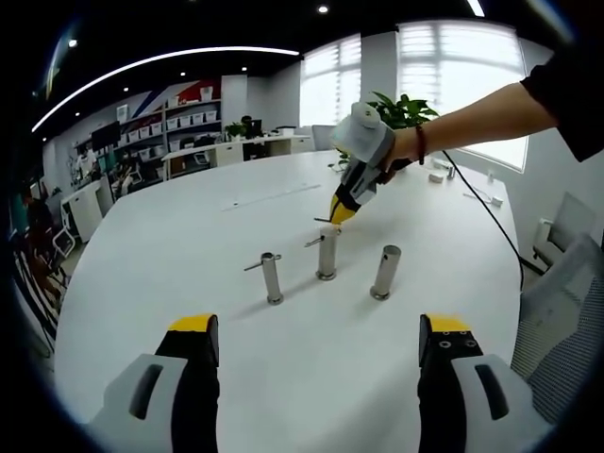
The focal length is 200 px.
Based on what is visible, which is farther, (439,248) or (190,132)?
(190,132)

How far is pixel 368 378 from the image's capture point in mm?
132

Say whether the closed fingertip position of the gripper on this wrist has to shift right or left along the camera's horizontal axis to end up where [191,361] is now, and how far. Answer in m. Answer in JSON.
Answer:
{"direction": "left", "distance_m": 0.054}

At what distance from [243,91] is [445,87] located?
483.6cm

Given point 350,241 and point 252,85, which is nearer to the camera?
point 350,241

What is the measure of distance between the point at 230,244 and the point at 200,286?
0.327ft

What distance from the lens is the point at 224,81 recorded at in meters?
3.775

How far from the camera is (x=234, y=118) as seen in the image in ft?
14.224

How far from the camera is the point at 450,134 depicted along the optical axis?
201mm

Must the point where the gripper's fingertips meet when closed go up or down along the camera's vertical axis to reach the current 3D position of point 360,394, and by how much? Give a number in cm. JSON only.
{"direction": "down", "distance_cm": 7.6}

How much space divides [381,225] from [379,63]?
3073 millimetres

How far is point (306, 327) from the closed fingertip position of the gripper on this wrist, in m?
0.079

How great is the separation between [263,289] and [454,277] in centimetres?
26.7

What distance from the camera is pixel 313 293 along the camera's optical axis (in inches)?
8.86

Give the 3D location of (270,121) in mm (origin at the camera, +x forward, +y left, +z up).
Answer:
(5041, 1279, 3120)

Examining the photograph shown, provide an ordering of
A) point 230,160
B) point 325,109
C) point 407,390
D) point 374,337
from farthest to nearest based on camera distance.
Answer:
point 325,109 > point 230,160 > point 374,337 > point 407,390

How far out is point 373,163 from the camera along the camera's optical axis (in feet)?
0.841

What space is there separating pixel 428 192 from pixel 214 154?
9.866ft

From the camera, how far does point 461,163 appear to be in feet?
5.908

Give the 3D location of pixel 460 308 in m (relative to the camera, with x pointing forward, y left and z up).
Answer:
(0.188, -0.182, -0.098)

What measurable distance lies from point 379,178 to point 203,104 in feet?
17.759

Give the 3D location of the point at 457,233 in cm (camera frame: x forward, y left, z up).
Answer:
(35.0, -30.4, -0.8)

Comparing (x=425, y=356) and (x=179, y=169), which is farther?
(x=179, y=169)

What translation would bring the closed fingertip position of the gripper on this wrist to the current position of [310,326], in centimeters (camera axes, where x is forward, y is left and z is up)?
(7.0, 0.8, -3.8)

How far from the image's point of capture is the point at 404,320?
18.5 cm

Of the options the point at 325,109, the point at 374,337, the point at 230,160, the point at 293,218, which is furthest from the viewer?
the point at 325,109

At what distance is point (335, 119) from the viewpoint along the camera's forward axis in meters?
3.298
